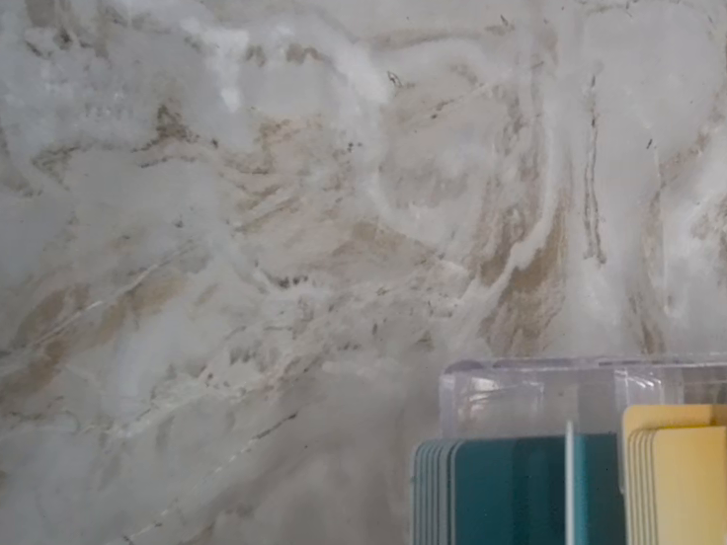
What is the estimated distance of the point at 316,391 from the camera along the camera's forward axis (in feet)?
0.66

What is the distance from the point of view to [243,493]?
20.3cm

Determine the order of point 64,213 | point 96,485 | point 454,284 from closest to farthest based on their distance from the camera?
point 454,284
point 96,485
point 64,213

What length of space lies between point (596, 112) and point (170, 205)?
13.0 centimetres

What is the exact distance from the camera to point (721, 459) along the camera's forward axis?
120 millimetres

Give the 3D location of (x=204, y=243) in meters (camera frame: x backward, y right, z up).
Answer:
(-0.222, -0.043, 0.007)

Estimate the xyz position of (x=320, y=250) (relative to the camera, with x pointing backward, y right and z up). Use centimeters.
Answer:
(-21.0, -1.0, 0.6)

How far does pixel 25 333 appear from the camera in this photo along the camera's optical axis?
235 millimetres

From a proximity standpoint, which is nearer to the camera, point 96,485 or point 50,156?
point 96,485

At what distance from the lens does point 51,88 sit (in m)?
0.25

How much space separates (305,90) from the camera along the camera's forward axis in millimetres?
222

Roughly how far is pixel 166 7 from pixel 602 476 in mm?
197

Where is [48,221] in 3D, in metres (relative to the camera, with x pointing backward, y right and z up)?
(-0.241, -0.089, 0.013)

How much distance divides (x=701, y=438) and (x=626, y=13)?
129mm

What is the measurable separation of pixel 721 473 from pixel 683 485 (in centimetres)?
1.3

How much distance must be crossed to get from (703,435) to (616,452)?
0.063ft

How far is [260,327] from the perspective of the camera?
21.1 centimetres

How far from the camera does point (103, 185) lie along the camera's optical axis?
237mm

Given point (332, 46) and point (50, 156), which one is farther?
point (50, 156)

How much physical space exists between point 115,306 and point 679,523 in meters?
0.17

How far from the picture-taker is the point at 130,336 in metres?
0.22

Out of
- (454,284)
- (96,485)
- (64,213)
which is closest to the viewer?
(454,284)
